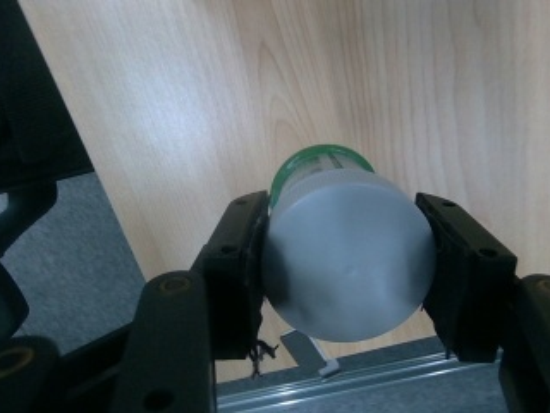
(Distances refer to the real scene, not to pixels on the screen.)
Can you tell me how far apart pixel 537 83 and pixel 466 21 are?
0.063 meters

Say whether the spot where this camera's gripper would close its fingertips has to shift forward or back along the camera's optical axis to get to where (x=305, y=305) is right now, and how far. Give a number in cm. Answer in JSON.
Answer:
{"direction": "back", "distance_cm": 3.2}

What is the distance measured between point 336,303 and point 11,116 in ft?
0.973

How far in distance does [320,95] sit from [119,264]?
2.926ft

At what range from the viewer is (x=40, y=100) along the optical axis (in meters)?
0.280

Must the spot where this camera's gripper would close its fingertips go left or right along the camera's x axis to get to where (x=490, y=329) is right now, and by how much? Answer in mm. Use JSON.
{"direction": "right", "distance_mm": 26}

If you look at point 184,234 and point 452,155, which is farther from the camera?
point 184,234

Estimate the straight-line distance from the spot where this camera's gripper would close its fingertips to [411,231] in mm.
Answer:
37

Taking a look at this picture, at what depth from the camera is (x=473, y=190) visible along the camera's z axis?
0.828 ft

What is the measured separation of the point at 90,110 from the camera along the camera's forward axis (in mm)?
238

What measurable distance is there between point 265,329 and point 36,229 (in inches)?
33.24

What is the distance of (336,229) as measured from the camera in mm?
76

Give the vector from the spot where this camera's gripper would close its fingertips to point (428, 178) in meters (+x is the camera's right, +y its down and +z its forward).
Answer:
(0.089, -0.026, 0.139)

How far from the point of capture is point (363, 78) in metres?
0.227

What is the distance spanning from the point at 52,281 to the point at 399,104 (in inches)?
40.80

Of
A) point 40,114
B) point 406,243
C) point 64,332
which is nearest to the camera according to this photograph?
point 406,243

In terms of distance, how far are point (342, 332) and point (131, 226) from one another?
0.715 feet

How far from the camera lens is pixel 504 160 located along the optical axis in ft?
0.801

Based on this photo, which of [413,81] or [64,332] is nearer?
[413,81]

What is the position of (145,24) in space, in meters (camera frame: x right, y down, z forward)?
(-0.074, -0.104, 0.220)

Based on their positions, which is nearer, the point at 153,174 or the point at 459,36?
the point at 459,36

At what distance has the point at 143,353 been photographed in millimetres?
55

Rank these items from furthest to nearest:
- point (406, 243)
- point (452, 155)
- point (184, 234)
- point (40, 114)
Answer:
point (40, 114) > point (184, 234) > point (452, 155) > point (406, 243)

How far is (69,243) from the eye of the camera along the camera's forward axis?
95.3 centimetres

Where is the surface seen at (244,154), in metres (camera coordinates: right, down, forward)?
(-0.019, -0.034, 0.246)

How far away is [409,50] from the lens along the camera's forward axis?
0.724ft

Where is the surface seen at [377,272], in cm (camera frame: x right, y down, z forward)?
(2.1, 1.4, 7.6)
